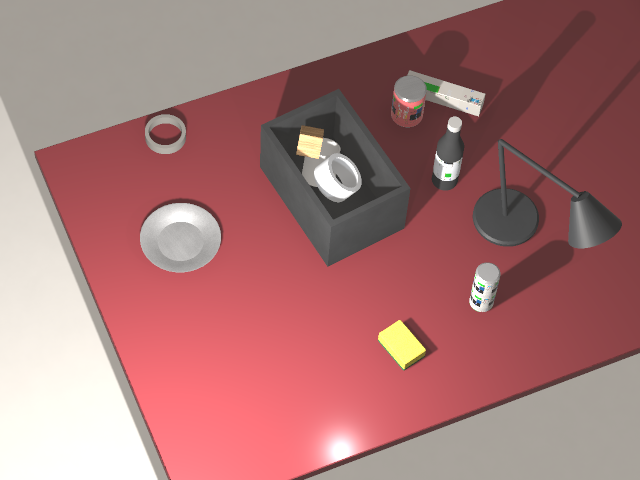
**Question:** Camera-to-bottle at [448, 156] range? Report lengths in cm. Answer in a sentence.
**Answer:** Along the camera's viewing axis, the bottle at [448, 156] is 417 cm out.

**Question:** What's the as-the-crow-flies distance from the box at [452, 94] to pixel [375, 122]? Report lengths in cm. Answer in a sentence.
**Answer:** The actual distance between the box at [452, 94] and pixel [375, 122] is close to 19 cm.

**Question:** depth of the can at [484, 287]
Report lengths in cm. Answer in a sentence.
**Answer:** Relative to the camera, the can at [484, 287] sits at a depth of 403 cm.

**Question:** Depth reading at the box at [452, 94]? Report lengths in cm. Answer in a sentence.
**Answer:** The z-distance from the camera to the box at [452, 94] is 437 cm.

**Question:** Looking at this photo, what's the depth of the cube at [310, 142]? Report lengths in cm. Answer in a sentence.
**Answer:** The estimated depth of the cube at [310, 142] from the camera is 415 cm.

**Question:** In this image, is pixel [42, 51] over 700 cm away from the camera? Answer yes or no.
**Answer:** No

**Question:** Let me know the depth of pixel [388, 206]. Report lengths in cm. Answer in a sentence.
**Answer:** In this image, the depth of pixel [388, 206] is roughly 410 cm.

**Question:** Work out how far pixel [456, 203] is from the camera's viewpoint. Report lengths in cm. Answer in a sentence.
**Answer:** Looking through the camera, pixel [456, 203] is about 427 cm away.

